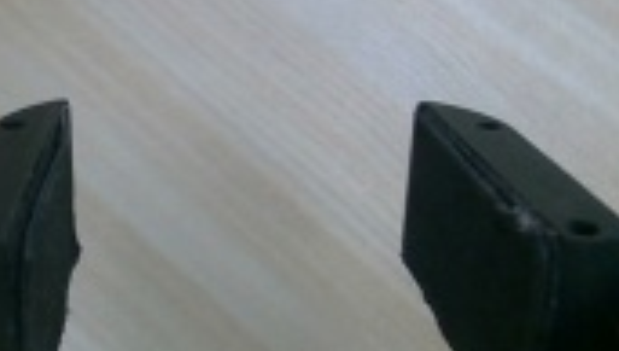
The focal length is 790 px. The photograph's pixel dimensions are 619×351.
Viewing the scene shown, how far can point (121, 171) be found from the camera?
17.7 cm

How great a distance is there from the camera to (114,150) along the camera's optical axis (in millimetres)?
176

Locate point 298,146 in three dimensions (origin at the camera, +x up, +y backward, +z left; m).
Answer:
(0.007, -0.180, 0.003)

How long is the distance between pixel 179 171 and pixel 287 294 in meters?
0.04

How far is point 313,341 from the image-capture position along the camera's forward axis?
18.3 centimetres

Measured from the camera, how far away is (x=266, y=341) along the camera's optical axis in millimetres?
182

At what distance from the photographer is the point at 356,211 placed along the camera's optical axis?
18.2cm

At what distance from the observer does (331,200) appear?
7.13 inches

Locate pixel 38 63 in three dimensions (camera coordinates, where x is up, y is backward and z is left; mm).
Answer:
(26, -173, 63)

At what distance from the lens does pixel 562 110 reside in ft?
0.60

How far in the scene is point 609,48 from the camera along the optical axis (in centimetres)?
18.3

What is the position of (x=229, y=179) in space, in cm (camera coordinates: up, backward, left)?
(-0.1, -17.9, 1.9)

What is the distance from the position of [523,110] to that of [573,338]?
0.363 feet

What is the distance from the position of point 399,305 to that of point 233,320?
0.04m

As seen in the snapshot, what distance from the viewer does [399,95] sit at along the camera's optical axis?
18.0 cm

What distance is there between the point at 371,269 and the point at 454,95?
0.04 metres

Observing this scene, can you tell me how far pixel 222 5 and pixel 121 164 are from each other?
4.3 cm

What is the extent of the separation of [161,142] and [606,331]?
11.8cm
